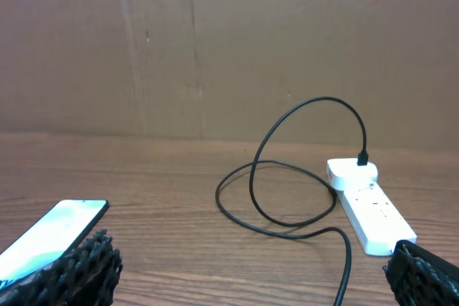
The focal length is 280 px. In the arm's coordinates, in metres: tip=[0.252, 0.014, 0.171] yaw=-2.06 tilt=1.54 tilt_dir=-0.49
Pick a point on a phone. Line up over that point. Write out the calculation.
Phone: pixel (61, 229)
Going straight down, the gripper lands: below the picture
Error right in the picture ≈ -0.257 m
Error up in the picture ≈ 0.204 m
Picture right, in the arm's axes = (cos(yaw), sin(yaw)) = (cos(-2.06), sin(-2.06)) = (-0.470, -0.883)
Picture up, in the arm's axes = (-sin(yaw), cos(yaw)) = (0.883, -0.470)
Move = error right × picture right + error up × picture up = -0.257 × (-0.470, -0.883) + 0.204 × (0.883, -0.470) = (0.301, 0.131) m
Goal = tip + move = (0.252, 0.014) + (0.301, 0.131) = (0.553, 0.145) m
Length of the move = √(0.301² + 0.131²) = 0.328 m
Already lined up (within 0.02 m)? 0.328 ≥ 0.02, so no
